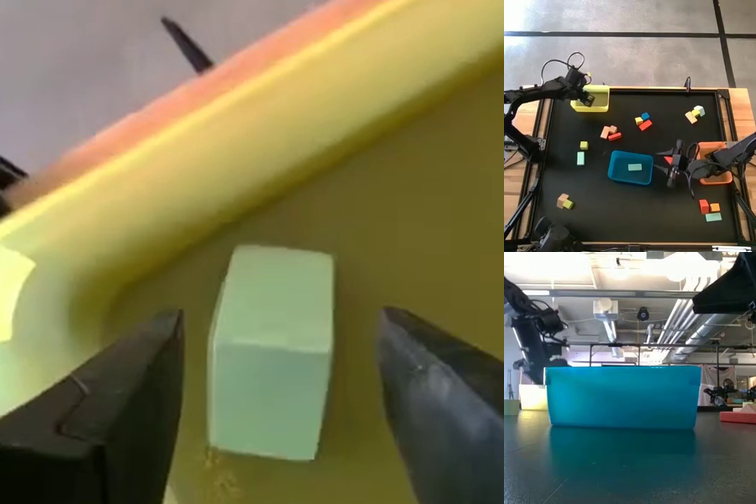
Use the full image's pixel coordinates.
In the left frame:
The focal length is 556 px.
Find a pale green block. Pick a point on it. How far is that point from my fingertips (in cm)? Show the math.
Where the fingertips would meet: pixel (287, 336), depth: about 11.0 cm
Pale green block: pixel (268, 351), depth: about 11.5 cm
Forward = object depth - fingertip depth = 11.5 - 11.0 = 0.5 cm
Right of the fingertips: about -0.3 cm
Down from the fingertips: about 0.4 cm
Straight-line distance = sqrt(forward^2 + right^2 + down^2) = sqrt(0.5^2 + (-0.3)^2 + 0.4^2) = 0.7 cm
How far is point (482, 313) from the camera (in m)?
0.156
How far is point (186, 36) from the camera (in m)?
1.149
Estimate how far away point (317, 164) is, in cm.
16.2
